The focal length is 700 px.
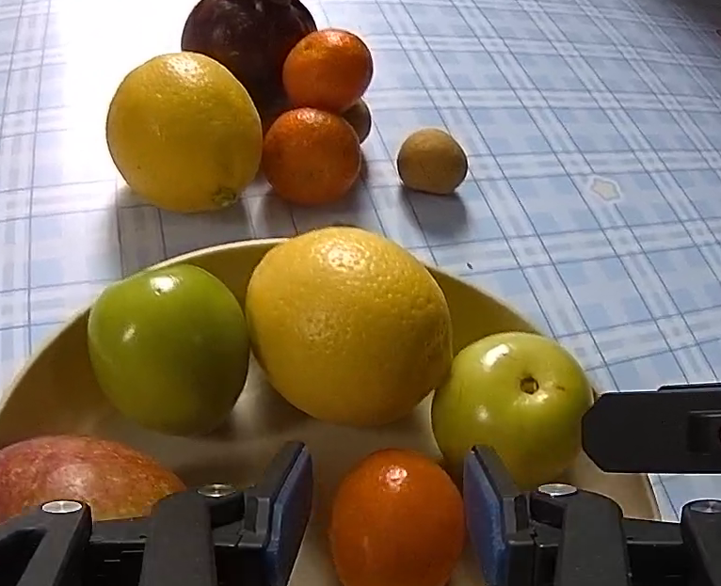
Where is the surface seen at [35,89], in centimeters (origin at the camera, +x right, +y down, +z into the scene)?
(-14.4, -9.0, 28.0)

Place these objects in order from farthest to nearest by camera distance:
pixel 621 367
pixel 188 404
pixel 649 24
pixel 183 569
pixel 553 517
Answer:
pixel 649 24
pixel 621 367
pixel 188 404
pixel 553 517
pixel 183 569

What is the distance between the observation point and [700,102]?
15.18 inches

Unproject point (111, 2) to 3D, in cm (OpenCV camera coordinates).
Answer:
(-13.1, -15.1, 33.0)

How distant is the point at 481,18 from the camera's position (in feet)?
1.263

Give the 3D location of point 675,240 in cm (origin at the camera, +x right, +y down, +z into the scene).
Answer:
(14.4, -2.5, 30.1)

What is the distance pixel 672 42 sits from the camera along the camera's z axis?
0.429m

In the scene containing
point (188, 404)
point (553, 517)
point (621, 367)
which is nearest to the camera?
point (553, 517)

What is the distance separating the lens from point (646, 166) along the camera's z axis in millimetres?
330

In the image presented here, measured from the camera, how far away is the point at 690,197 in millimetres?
323

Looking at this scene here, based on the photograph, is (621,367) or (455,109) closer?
(621,367)

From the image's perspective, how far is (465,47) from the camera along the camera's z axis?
0.361 m

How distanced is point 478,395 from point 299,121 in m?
0.119

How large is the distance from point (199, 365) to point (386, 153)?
0.500 ft

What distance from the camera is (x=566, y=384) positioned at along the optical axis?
0.187 m

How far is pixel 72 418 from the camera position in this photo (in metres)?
0.187

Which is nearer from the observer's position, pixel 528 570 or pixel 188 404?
pixel 528 570

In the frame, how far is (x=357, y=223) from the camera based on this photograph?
0.878ft

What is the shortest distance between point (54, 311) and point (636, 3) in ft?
1.447

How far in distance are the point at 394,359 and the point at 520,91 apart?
8.64 inches

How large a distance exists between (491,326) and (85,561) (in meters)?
0.162

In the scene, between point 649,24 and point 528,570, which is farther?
point 649,24
